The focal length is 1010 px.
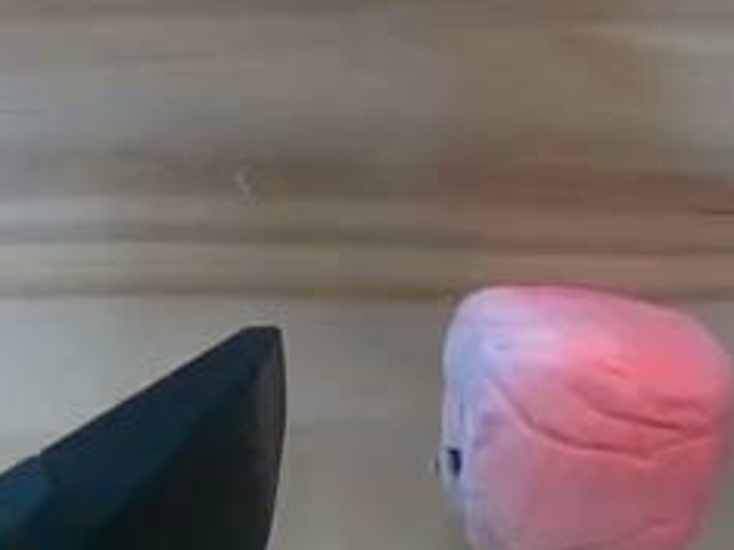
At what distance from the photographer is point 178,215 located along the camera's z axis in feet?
0.384

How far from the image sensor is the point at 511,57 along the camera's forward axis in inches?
4.24

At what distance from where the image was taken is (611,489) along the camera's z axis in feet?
0.325

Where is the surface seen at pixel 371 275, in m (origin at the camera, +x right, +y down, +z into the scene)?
(0.001, 0.000, 0.115)

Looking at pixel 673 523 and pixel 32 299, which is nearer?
pixel 673 523

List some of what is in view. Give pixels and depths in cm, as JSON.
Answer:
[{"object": "pink berry", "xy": [589, 424], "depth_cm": 9.8}]

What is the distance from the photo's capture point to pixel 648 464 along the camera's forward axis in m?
0.098

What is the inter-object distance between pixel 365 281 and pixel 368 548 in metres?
0.033

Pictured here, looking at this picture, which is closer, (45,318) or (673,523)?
(673,523)

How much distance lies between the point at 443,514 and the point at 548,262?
33 millimetres

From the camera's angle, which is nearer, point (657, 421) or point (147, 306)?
point (657, 421)

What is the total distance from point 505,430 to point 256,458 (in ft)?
0.079

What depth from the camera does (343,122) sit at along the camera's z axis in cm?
11.2

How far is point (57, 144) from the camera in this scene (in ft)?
0.384

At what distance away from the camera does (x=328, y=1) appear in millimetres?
109

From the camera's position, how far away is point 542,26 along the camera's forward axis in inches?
4.19

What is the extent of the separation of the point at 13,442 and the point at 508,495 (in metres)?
0.062

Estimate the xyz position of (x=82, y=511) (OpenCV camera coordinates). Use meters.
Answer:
(-0.019, 0.015, 0.070)
